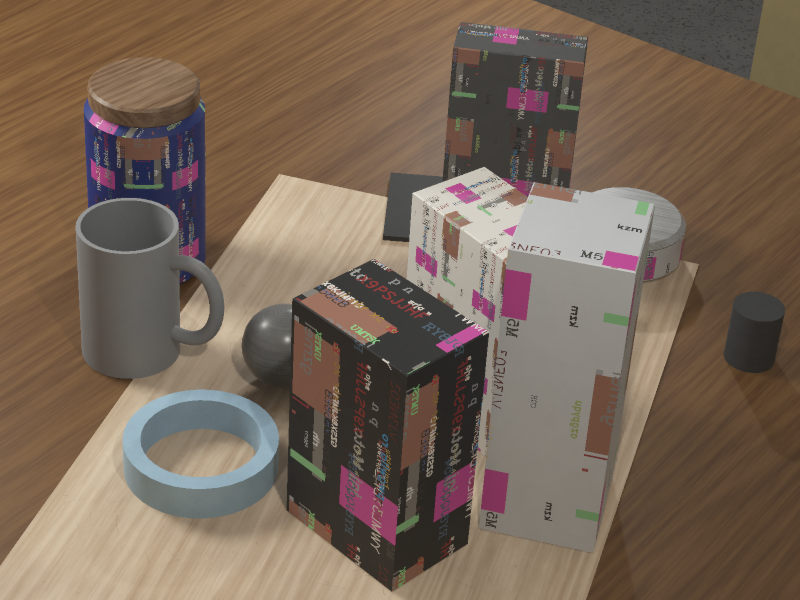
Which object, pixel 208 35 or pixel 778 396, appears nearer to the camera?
pixel 778 396

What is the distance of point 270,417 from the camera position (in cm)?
123.7

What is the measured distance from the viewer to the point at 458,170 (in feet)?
4.47

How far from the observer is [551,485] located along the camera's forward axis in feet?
3.81

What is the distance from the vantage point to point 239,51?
66.43 inches

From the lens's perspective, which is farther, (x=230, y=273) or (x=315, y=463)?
(x=230, y=273)

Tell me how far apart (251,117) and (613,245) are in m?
0.58

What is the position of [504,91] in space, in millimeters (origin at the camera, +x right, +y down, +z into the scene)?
(72, -143, 1322)

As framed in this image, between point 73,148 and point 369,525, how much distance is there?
53.5cm

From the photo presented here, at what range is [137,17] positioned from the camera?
5.671 ft

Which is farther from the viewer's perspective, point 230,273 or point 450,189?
point 230,273

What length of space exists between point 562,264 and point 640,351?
301mm

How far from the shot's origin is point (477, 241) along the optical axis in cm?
118.2

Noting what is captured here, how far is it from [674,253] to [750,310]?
0.11 meters

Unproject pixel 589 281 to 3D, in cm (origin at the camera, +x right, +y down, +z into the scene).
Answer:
(10.5, -1.0, 107.4)

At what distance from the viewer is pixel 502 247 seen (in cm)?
117.6

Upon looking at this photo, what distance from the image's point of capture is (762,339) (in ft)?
4.36

